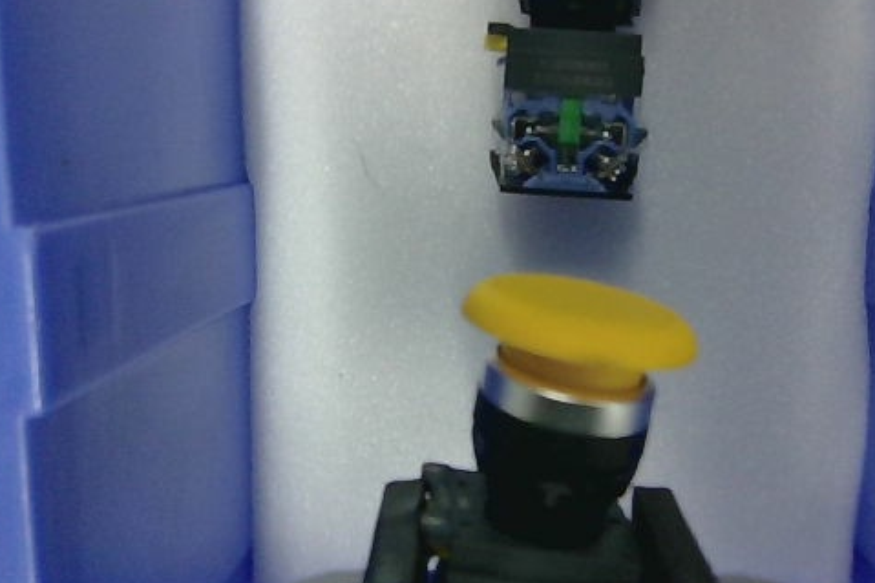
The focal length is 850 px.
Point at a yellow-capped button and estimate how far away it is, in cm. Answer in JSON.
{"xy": [601, 335], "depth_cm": 13.8}
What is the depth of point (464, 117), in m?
0.23
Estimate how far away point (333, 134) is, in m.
0.23
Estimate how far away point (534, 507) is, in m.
0.14
